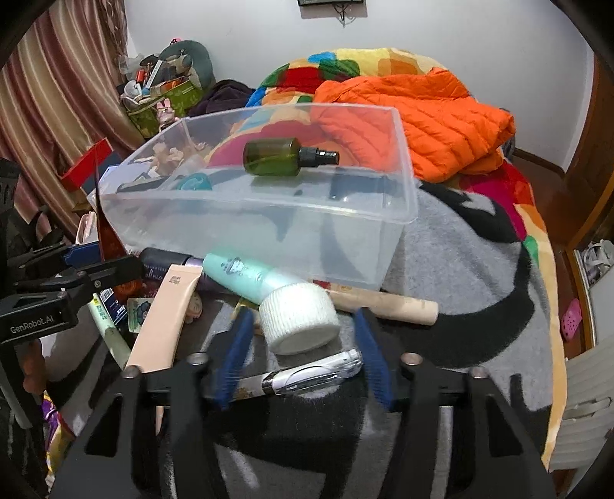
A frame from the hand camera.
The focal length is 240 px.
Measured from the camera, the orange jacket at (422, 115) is 35.2 centimeters away.
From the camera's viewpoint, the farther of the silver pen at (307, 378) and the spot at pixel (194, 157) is the spot at pixel (194, 157).
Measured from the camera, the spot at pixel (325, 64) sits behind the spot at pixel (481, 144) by 30.8 centimeters.
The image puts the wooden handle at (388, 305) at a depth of 12.9 centimeters.
